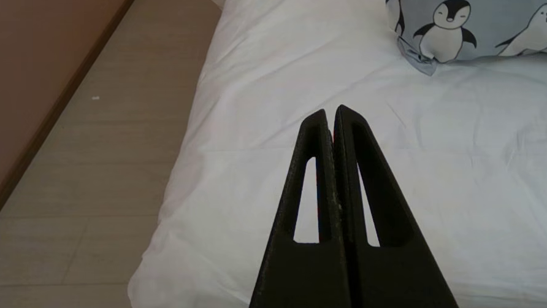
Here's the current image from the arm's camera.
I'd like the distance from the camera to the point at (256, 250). 0.404 meters from the camera.
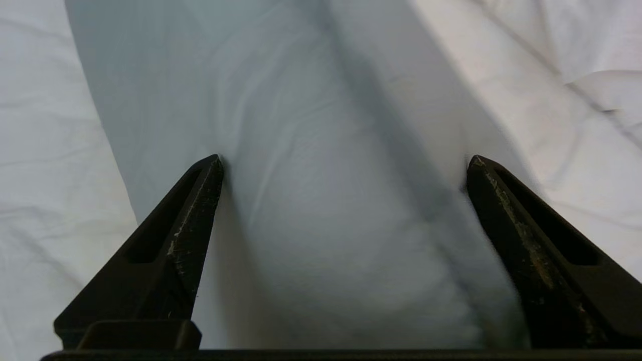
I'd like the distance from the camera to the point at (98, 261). 0.321 meters from the camera.
